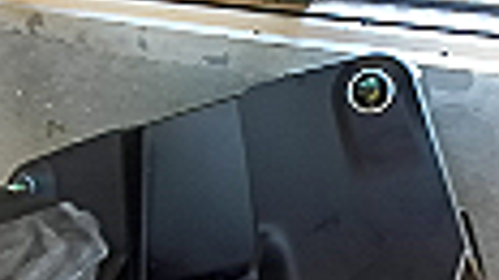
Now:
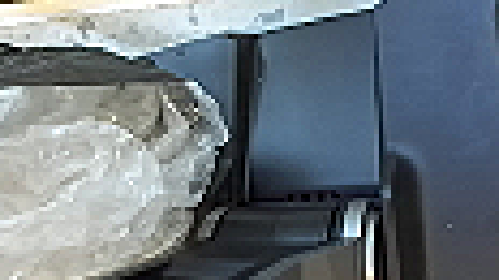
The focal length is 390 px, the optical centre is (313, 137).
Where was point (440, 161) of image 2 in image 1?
[303, 236]
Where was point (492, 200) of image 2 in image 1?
[348, 266]
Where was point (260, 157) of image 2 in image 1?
[155, 245]
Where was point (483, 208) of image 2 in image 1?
[342, 275]
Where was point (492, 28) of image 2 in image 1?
[334, 113]
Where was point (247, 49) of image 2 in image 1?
[131, 139]
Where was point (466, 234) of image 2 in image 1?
out of view
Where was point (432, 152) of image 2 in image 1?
[296, 229]
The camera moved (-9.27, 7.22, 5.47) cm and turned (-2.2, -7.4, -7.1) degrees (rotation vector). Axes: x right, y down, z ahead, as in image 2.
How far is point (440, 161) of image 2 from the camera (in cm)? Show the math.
Same point in image 1: (303, 236)
Lens distortion: small
Corrected for the turn = (303, 236) rotated by (2.2, 7.4, 7.1) degrees = (342, 222)
Parallax in x = 342 - 440 = -98 px
Pixels from centre = 342 - 313 = 29 px
Depth = (focal length * move right - pixels from centre * move ahead) / parallax = (390 * (-9.27) - 29 * 5.47) / (-98) = (-3615.3 - 158.63) / (-98) = -3773.93 / (-98) = 38.5 cm
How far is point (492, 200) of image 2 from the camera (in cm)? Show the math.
Same point in image 1: (348, 266)
Lens distortion: small
Corrected for the turn = (348, 266) rotated by (2.2, 7.4, 7.1) degrees = (383, 258)
Parallax in x = 383 - 492 = -109 px
Pixels from centre = 383 - 313 = 70 px
Depth = (focal length * move right - pixels from centre * move ahead) / parallax = (390 * (-9.27) - 70 * 5.47) / (-109) = (-3615.3 - 382.9) / (-109) = -3998.2 / (-109) = 36.7 cm
